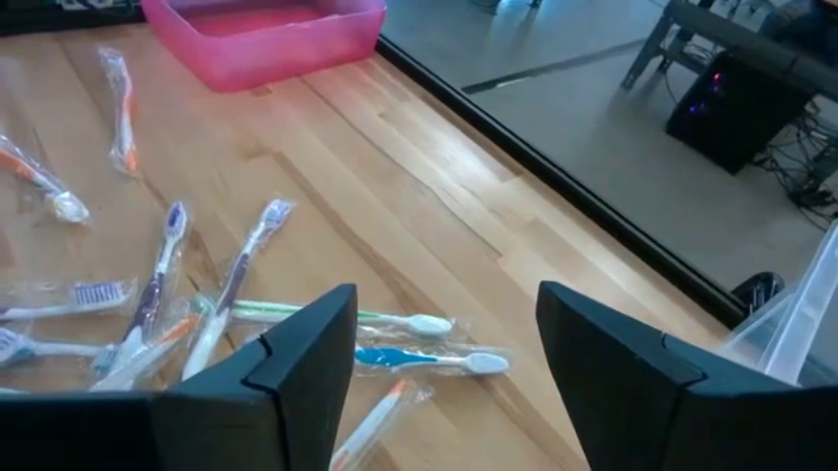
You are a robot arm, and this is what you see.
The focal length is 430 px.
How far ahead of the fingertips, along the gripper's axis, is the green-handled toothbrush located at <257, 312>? 0.166 m
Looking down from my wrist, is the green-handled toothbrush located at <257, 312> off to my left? yes
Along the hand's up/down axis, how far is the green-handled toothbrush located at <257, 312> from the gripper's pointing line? down: 0.103 m
